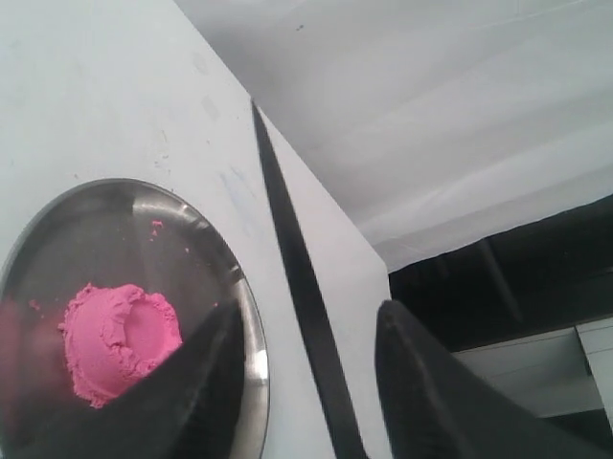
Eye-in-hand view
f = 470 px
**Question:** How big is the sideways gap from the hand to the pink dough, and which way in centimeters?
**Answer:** 11.2 cm left.

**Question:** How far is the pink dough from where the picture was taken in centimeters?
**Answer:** Roughly 28.2 cm.

